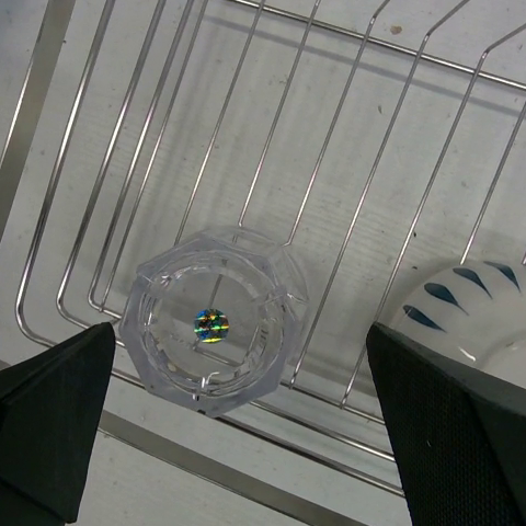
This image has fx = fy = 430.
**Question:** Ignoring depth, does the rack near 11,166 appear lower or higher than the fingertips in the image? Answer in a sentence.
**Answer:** The rack near 11,166 is higher in the image.

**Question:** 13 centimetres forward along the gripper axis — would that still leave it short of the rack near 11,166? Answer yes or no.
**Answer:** no

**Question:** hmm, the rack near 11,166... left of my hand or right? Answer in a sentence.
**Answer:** Aligning the TCP with the rack near 11,166 requires a shift to the left.

